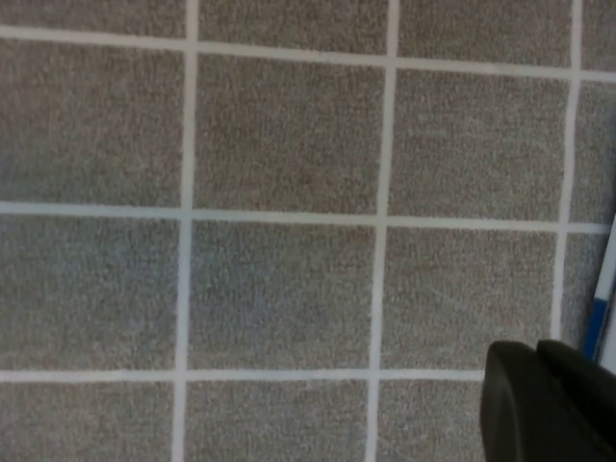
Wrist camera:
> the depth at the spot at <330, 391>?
15.7 cm.
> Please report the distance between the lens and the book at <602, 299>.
16.5 cm.
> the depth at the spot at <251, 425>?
15.4 cm.
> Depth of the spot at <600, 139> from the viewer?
16.6 cm.
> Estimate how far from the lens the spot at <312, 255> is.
15.5 cm.
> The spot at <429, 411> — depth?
16.1 cm.
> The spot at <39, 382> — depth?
14.6 cm.
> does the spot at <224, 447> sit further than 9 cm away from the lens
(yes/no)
Yes.
